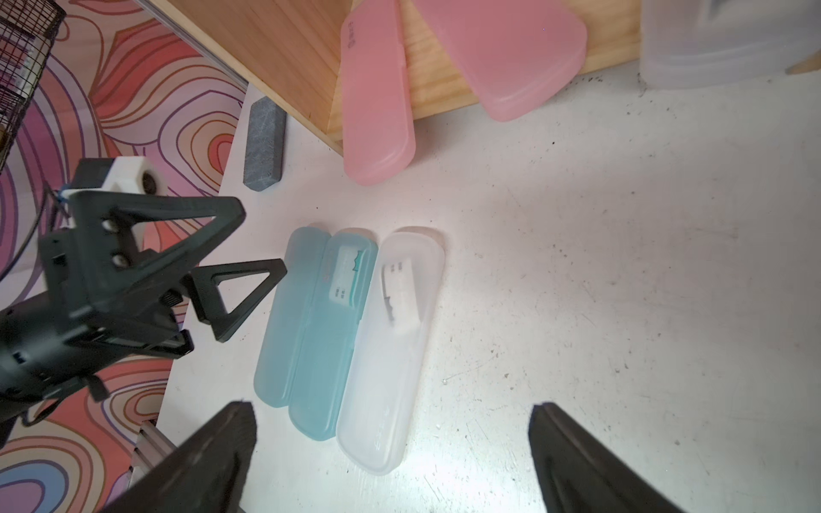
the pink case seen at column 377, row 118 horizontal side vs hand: Left
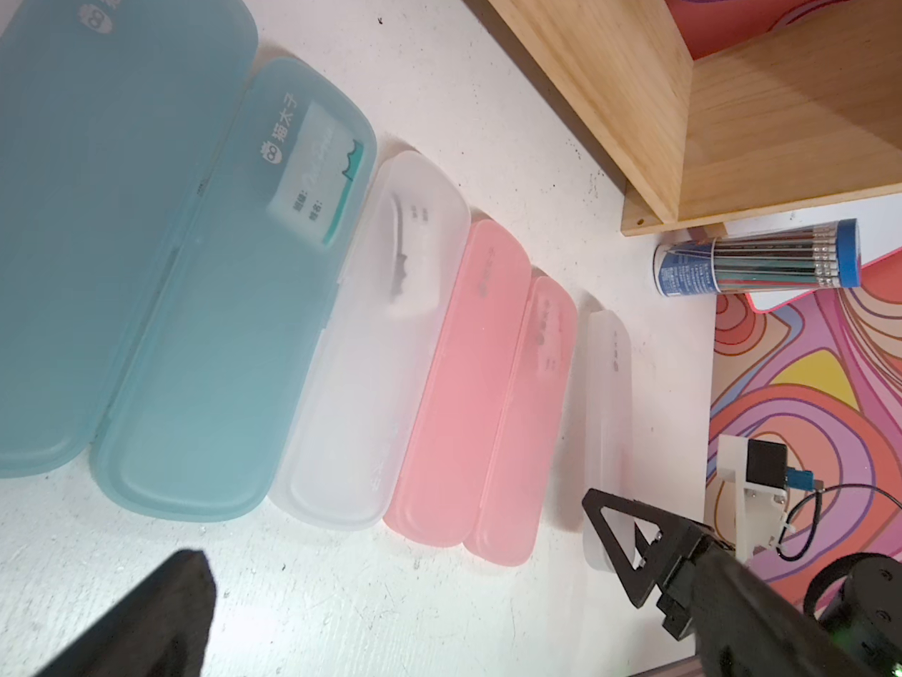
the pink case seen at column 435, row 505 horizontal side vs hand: Left
